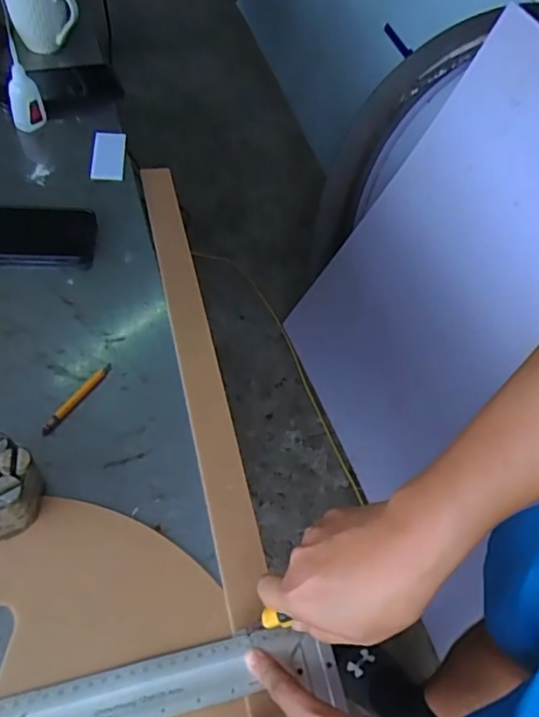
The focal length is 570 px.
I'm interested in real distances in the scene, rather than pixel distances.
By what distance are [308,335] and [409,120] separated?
55.3cm

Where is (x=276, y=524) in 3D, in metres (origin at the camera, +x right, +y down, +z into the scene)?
(0.014, 0.359, 1.253)

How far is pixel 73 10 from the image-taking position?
79.6 centimetres

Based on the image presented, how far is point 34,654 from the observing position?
43.1cm

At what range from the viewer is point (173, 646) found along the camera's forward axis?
0.444 m

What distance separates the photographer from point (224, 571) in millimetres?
478

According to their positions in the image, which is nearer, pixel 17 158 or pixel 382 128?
pixel 17 158

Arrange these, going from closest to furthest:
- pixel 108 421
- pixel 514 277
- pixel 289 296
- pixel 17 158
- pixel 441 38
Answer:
pixel 108 421 < pixel 17 158 < pixel 514 277 < pixel 441 38 < pixel 289 296

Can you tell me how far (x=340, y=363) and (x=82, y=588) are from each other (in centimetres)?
95.0

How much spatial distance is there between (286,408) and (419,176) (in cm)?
61.6

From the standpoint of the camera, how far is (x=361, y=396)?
130.7 centimetres

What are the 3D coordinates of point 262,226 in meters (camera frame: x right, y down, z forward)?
(-0.021, -0.421, 1.829)

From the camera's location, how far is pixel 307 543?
40.8 centimetres

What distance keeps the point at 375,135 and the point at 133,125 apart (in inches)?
32.95

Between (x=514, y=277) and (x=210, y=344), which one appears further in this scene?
(x=514, y=277)

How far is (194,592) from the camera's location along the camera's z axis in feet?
1.539

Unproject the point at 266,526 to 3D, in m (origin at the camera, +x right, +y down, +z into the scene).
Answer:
(-0.007, 0.362, 1.244)

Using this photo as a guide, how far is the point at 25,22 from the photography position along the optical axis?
0.809 m

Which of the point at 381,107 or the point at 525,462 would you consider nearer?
the point at 525,462

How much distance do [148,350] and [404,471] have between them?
0.795 metres

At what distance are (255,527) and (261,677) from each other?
11.4 centimetres

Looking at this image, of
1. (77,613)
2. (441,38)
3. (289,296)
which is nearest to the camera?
(77,613)

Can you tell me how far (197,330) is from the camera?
60.4 cm
